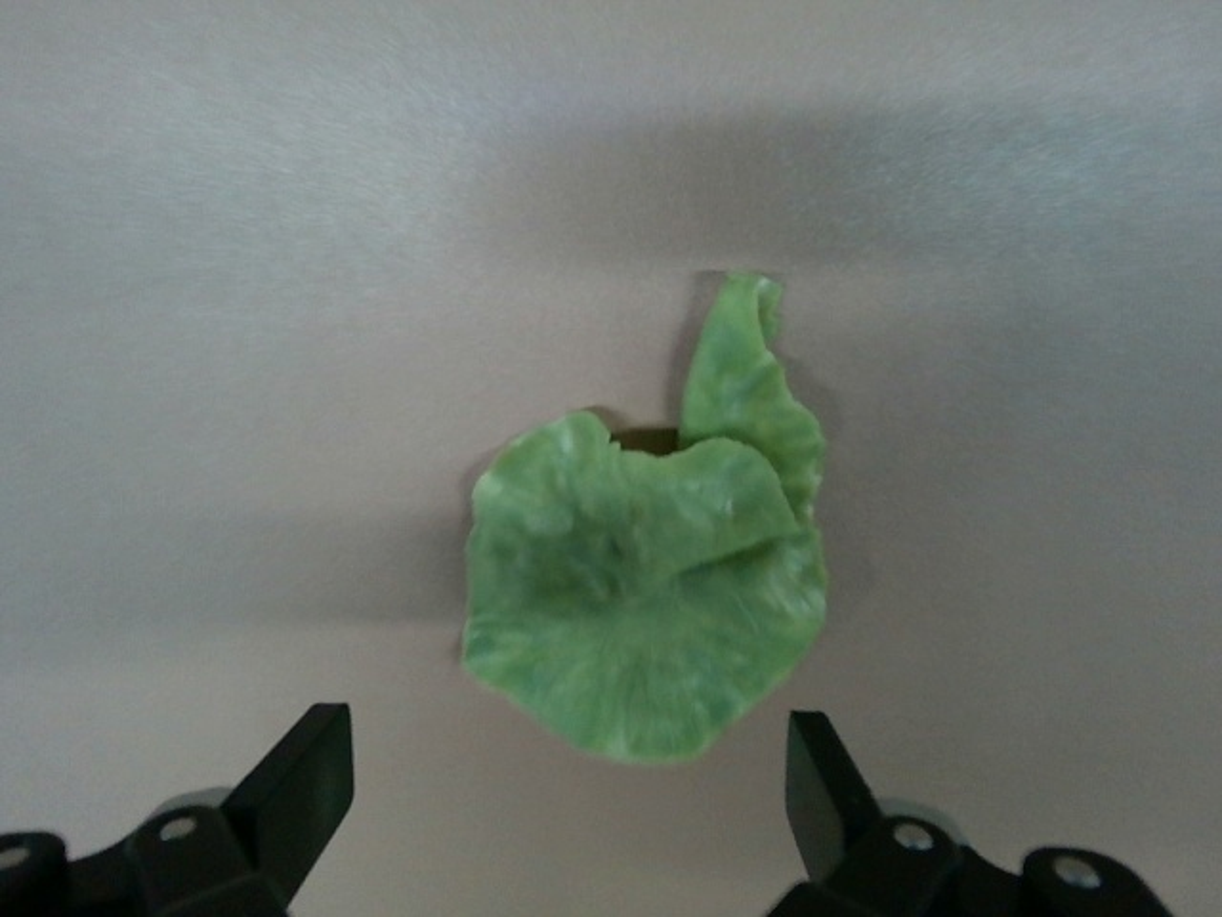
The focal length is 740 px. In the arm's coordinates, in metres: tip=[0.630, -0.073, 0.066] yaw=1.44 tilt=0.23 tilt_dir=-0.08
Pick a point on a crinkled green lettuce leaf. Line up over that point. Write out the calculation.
Crinkled green lettuce leaf: pixel (646, 587)
Going straight down, the gripper lands at: (579, 606)
Error right in the image ≈ 0.020 m
Error up in the image ≈ 0.008 m
Image right, in the arm's axes = (cos(yaw), sin(yaw)) = (cos(1.44), sin(1.44)) = (0.130, 0.991)
Image up, in the arm's axes = (-sin(yaw), cos(yaw)) = (-0.991, 0.130)
Move = error right × image right + error up × image up = 0.020 × (0.130, 0.991) + 0.008 × (-0.991, 0.130) = (-0.005, 0.021) m
New position = tip + move = (0.630, -0.073) + (-0.005, 0.021) = (0.625, -0.052) m
Distance to move = √((-0.005)² + 0.021²) = 0.022 m
Lined up already (within 0.02 m)? 0.022 ≥ 0.02, so no
